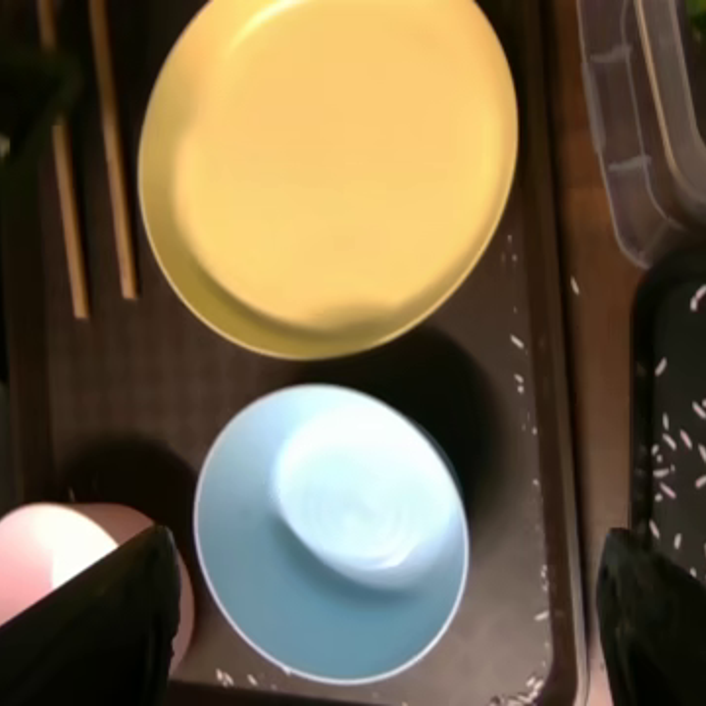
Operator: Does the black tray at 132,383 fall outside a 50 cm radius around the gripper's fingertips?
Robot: No.
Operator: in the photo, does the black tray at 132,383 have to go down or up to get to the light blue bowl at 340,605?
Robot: Down.
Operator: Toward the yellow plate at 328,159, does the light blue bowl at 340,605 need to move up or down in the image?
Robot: Up.
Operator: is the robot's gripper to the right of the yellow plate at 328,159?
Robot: Yes.
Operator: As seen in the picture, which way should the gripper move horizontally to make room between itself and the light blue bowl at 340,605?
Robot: Right.
